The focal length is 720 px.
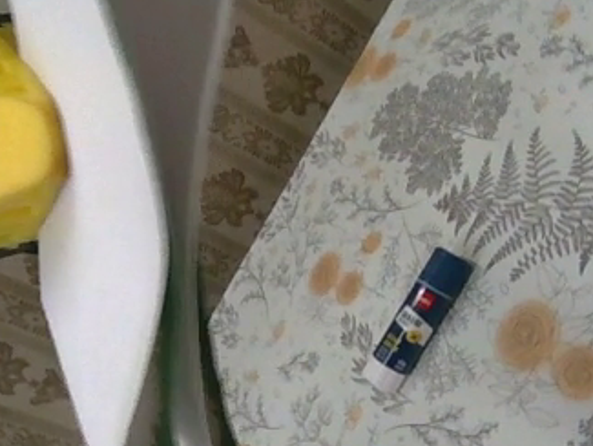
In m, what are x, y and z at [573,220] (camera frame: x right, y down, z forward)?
(0.156, -0.002, 0.420)

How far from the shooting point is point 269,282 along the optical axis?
2.186 ft

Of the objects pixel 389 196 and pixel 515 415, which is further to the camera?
pixel 389 196

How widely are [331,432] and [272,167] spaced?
358 millimetres

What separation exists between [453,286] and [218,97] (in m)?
0.382

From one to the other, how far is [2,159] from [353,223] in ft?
1.574

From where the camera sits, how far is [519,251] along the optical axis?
17.41 inches

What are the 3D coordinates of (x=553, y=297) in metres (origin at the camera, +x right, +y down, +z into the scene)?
(0.141, 0.041, 0.409)

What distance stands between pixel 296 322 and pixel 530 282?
22.9cm

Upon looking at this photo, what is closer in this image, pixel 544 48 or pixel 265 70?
pixel 544 48

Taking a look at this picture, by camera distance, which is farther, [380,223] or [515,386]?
[380,223]

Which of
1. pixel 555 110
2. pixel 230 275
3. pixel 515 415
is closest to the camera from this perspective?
pixel 515 415

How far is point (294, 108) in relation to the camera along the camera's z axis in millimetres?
783

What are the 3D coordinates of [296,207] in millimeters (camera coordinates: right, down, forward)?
(-1, -15, 687)

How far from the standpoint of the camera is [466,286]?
46.6cm

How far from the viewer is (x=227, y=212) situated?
789 millimetres

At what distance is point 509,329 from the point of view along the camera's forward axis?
1.389 feet

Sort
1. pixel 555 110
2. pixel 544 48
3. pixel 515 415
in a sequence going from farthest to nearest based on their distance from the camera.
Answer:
pixel 544 48
pixel 555 110
pixel 515 415

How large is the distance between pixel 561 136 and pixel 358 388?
213mm

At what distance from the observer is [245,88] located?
0.755 metres

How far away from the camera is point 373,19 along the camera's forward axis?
0.788m

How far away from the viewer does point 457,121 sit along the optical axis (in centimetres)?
54.5

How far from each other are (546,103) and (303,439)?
0.288 metres
